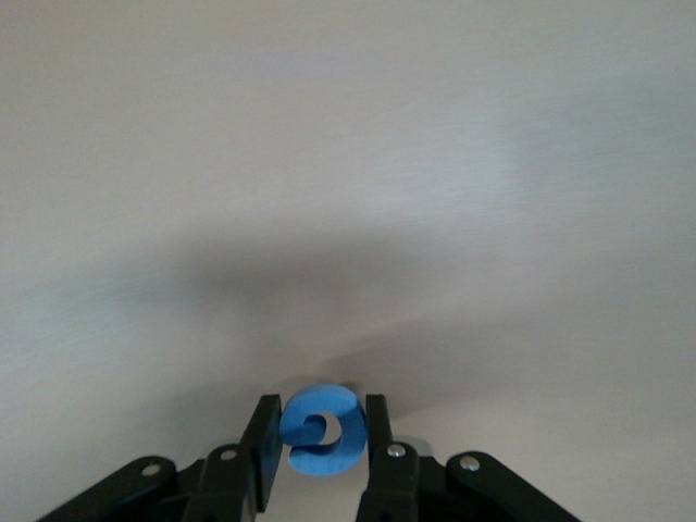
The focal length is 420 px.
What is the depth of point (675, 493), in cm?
18.0
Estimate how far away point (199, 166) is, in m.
0.17
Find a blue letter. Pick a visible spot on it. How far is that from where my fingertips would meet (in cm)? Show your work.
Where the fingertips would meet: at (322, 415), depth ≈ 16.4 cm
Blue letter: at (320, 432), depth ≈ 15.0 cm
Ahead = object depth - fingertip depth = 15.0 - 16.4 = -1.4 cm
Right of the fingertips ≈ 0.0 cm
Down from the fingertips ≈ 0.1 cm
Straight-line distance = √(ahead² + right² + down²) = √((-1.4)² + 0.0² + 0.1²) = 1.4 cm
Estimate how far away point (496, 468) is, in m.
0.11
